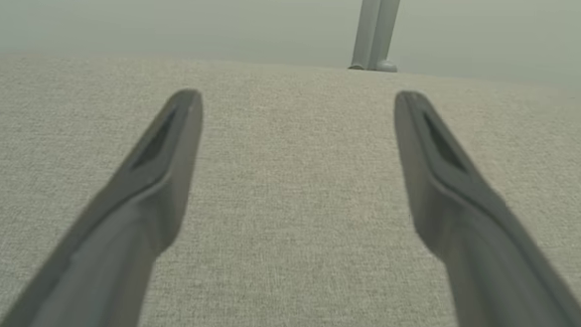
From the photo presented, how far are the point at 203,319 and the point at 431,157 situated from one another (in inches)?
7.78

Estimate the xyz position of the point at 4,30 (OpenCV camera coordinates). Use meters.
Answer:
(-0.477, -0.220, 0.772)

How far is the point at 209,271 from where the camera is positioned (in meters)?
0.278

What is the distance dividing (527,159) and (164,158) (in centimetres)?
37.6

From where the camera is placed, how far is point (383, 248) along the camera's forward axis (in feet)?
0.995

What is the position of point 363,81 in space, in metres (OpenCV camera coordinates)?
(0.077, -0.086, 0.499)

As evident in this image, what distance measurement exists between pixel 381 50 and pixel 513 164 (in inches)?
20.34

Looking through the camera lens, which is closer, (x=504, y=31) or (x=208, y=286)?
(x=208, y=286)

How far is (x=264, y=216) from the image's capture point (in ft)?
1.028

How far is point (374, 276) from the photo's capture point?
28.7cm

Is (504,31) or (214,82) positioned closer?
(214,82)

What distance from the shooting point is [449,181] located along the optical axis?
0.272 feet

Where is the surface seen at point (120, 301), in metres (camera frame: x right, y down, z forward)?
(-0.024, 0.019, 0.072)

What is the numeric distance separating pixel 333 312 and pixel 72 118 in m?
0.249

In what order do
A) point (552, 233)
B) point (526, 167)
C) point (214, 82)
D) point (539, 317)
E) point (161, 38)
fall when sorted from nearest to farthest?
point (539, 317)
point (552, 233)
point (526, 167)
point (214, 82)
point (161, 38)

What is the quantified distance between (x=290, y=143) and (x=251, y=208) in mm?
78

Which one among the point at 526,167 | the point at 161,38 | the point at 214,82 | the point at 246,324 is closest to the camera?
the point at 246,324

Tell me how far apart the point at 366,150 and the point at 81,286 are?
0.327 m

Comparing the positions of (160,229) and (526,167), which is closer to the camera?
(160,229)

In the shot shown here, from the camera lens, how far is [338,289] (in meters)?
0.278

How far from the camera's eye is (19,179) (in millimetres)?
317

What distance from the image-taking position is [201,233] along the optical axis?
0.977 ft

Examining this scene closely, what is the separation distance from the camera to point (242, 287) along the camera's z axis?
272 millimetres
